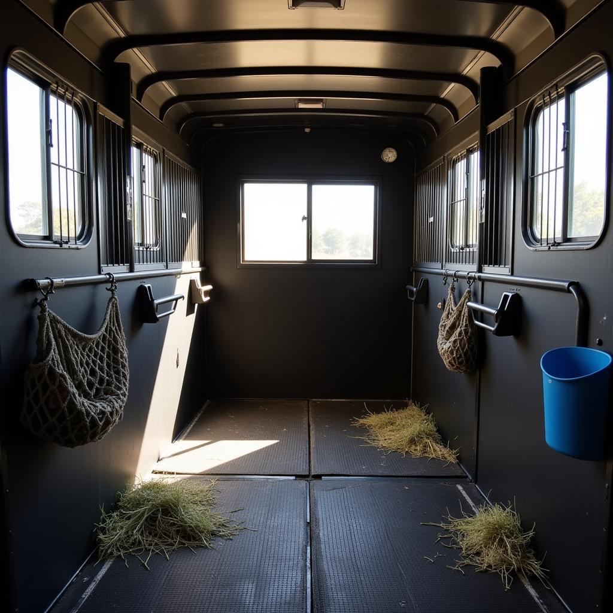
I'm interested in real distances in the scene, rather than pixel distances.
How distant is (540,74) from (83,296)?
2268 mm

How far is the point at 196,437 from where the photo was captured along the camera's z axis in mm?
3949

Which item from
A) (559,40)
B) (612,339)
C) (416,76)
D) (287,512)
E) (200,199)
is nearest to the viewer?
(612,339)

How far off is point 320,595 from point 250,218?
3516mm

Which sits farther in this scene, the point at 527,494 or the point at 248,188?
the point at 248,188

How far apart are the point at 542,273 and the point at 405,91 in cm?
199

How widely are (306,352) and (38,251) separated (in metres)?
3.24

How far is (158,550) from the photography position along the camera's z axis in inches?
95.7

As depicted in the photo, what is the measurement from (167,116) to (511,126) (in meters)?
2.46

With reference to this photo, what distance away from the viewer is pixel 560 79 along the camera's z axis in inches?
87.0

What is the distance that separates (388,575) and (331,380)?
2824 mm

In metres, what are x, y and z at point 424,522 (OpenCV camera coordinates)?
(0.59, 1.09, 2.69)

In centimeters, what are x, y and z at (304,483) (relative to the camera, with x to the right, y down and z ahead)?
(-1, 104, 315)

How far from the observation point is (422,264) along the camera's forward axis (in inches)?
179

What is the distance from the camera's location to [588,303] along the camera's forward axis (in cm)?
193

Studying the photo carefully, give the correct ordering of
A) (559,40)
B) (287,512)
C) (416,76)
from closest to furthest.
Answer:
(559,40) < (287,512) < (416,76)

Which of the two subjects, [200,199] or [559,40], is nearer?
[559,40]

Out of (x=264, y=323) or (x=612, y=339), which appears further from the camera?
(x=264, y=323)

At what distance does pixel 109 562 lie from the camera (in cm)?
233

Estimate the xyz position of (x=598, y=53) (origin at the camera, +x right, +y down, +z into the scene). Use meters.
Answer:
(1.04, -0.90, 1.91)

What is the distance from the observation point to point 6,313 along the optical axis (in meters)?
1.77

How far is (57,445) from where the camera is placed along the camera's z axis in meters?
2.07

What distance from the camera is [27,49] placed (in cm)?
193
